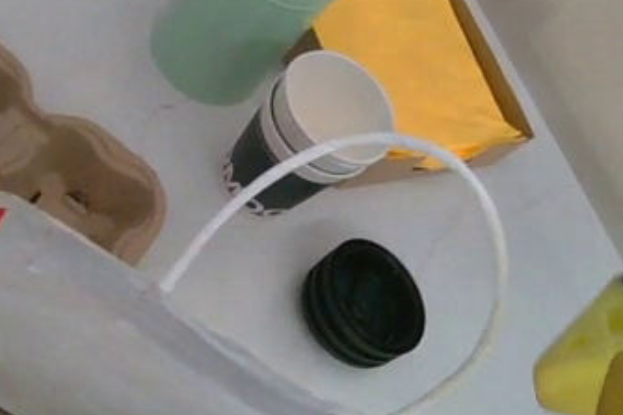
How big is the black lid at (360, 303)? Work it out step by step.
Real size ≈ 8.5 cm
Edges: (334, 250), (389, 359)
Size in the image = √((389 - 334)² + (359 - 250)²) = 122 px
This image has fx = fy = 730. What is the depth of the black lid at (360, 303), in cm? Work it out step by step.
Depth = focal length · real size / size in the image = 730 · 8.5 / 122 = 50.9 cm
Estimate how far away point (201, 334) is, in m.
0.242
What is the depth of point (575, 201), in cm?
76.2
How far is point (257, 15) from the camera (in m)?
0.526
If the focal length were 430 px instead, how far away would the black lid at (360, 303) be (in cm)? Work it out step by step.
Depth = focal length · real size / size in the image = 430 · 8.5 / 122 = 30.0 cm
